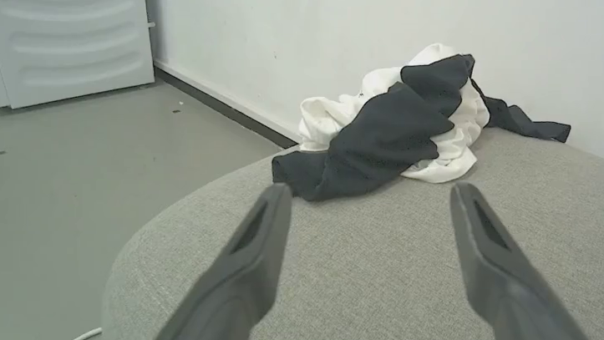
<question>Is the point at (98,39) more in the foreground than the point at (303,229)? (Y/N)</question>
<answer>N</answer>
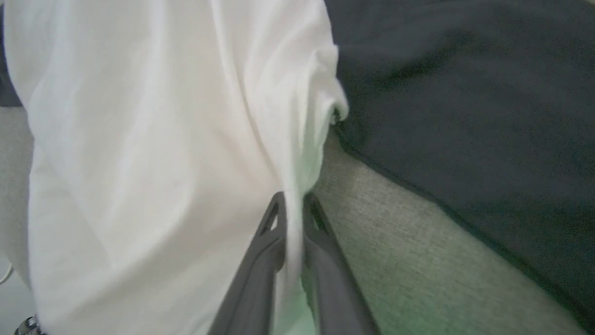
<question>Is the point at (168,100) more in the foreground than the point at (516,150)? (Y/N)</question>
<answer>N</answer>
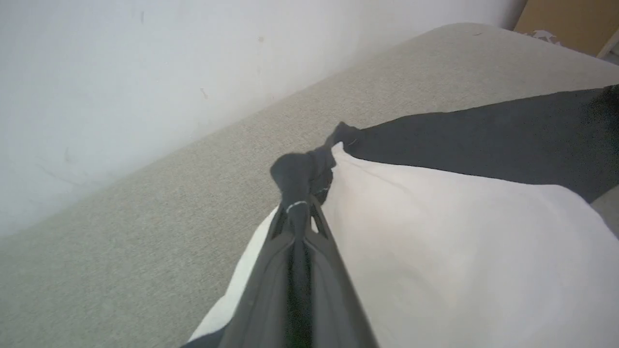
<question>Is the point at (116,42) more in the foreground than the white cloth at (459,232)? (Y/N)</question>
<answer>N</answer>
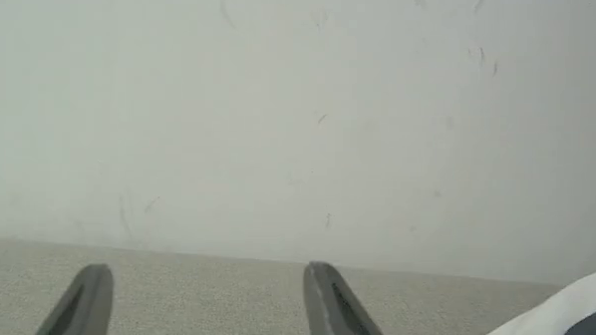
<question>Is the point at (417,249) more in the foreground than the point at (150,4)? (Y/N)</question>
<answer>N</answer>
